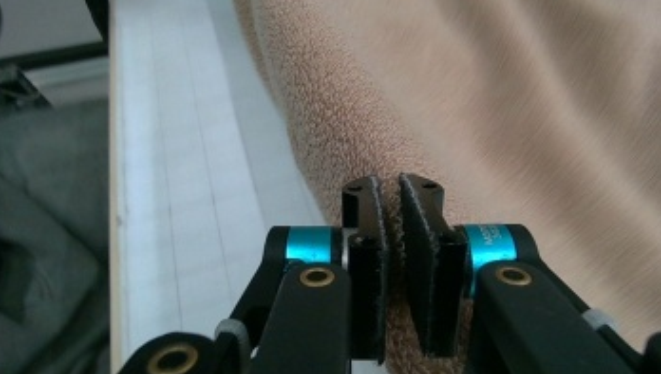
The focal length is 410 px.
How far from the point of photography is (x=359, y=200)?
0.309ft

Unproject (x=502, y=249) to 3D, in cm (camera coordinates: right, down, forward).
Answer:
(3.3, 1.2, 7.7)

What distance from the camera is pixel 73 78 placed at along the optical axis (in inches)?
48.16

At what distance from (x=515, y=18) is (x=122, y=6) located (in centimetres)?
30.7

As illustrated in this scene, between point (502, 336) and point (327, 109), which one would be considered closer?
point (502, 336)

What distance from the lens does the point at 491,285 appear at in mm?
66

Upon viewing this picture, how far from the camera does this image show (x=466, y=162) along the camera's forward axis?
208 mm

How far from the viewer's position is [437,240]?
7.8 cm

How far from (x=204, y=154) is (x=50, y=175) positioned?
188 millimetres

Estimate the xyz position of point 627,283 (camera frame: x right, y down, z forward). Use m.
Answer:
(0.133, 0.043, 0.177)

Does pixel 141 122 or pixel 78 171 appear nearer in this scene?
pixel 141 122

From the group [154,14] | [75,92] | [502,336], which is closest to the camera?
[502,336]

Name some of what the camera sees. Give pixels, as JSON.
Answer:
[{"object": "towel", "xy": [396, 274]}]

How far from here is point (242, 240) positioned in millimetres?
212

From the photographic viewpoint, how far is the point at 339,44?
15.6 cm

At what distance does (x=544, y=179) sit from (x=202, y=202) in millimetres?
180

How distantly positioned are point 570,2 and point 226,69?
0.233 meters

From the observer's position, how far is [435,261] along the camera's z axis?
7.7cm
